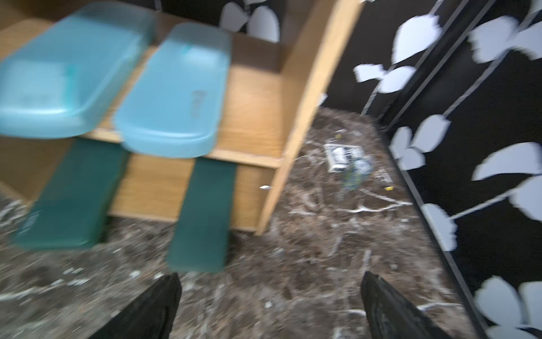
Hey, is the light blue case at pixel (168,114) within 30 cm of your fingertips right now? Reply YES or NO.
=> YES.
